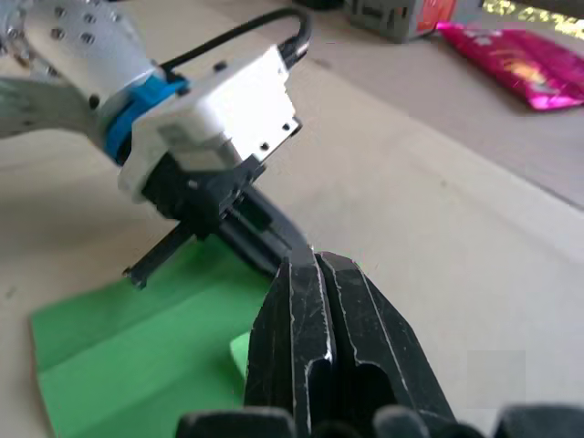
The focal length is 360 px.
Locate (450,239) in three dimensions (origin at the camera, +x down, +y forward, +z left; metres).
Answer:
(0.015, 0.233, -0.105)

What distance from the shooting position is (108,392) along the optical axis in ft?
0.535

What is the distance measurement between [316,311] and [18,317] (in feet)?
0.639

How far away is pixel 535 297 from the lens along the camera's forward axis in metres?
0.206

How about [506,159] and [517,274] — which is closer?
[517,274]

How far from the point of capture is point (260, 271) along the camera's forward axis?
0.201m

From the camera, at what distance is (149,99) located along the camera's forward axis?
17.7 centimetres

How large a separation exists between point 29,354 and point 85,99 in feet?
0.429

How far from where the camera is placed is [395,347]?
6.3cm

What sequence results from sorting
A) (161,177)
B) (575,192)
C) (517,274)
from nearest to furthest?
(161,177) < (517,274) < (575,192)

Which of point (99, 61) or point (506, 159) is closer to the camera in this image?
point (99, 61)

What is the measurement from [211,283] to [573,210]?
0.260 m

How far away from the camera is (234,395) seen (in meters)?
0.162

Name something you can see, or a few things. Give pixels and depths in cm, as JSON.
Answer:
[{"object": "paper", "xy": [138, 355], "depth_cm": 17.5}]

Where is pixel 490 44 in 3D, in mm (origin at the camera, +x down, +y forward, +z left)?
(-204, 416, -236)

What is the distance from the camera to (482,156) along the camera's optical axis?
0.966 feet

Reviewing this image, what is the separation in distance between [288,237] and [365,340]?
138 mm

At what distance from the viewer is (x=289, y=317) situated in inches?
2.58
